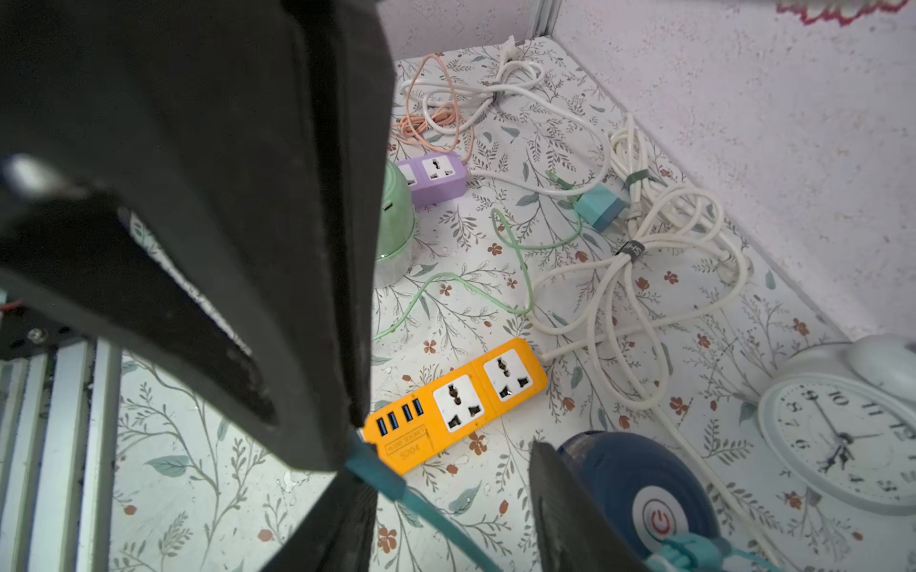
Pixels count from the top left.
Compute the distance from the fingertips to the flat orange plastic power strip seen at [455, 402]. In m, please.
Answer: 0.182
